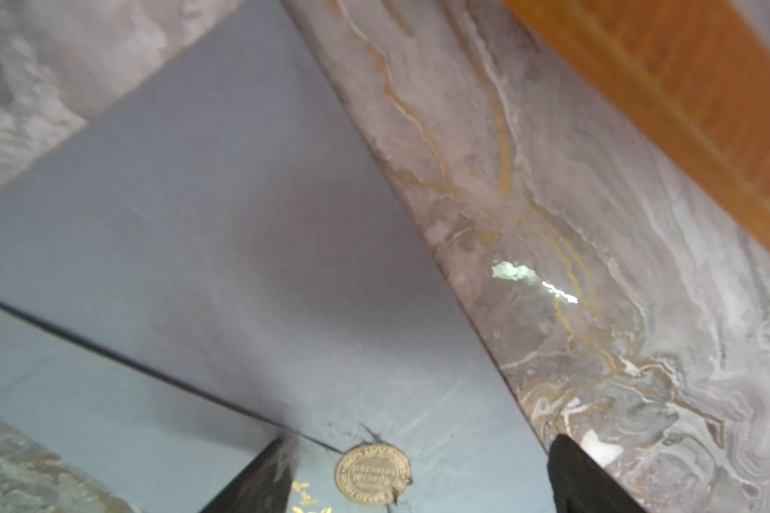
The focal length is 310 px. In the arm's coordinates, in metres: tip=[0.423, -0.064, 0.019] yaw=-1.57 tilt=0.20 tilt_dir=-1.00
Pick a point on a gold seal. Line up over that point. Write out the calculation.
Gold seal: pixel (373, 475)
Going straight down, the gripper lands at: (418, 431)
Error right in the image ≈ -0.015 m
Error up in the image ≈ -0.016 m
Image right, in the arm's axes = (cos(yaw), sin(yaw)) = (cos(-1.57), sin(-1.57)) = (0.001, -1.000)
Image up, in the arm's axes = (-sin(yaw), cos(yaw)) = (1.000, 0.001)
Move = error right · image right + error up · image up = -0.015 · (0.001, -1.000) + (-0.016) · (1.000, 0.001) = (-0.016, 0.015) m
Goal = tip + move = (0.423, -0.064) + (-0.016, 0.015) = (0.407, -0.049) m
Length of the move = √((-0.016)² + 0.015²) = 0.022 m
Lined up before moving (within 0.02 m)? 0.022 ≥ 0.02, so no
